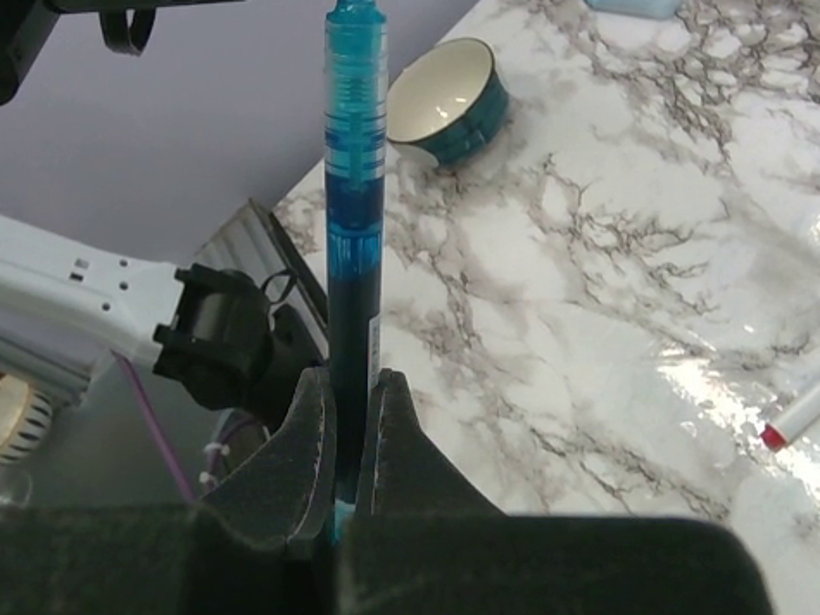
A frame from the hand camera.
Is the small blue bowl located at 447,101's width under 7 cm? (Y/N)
N
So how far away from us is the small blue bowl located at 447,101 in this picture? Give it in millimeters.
Around 599 mm.
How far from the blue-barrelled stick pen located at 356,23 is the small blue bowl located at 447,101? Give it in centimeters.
52.6 cm or so.
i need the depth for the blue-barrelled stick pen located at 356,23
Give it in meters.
Roughly 0.094 m from the viewpoint.
